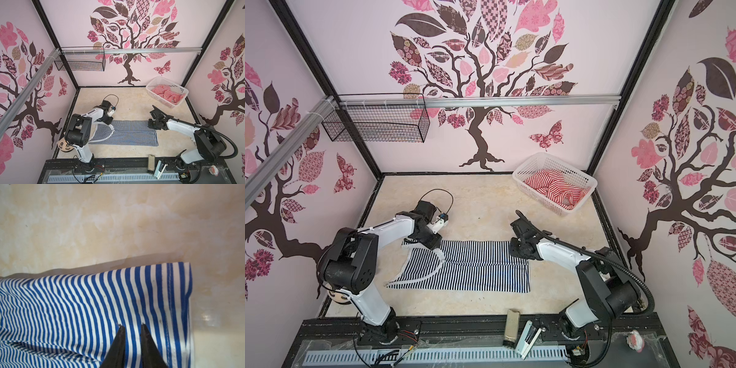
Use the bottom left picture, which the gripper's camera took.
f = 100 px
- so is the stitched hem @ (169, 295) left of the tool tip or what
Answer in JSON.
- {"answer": false}
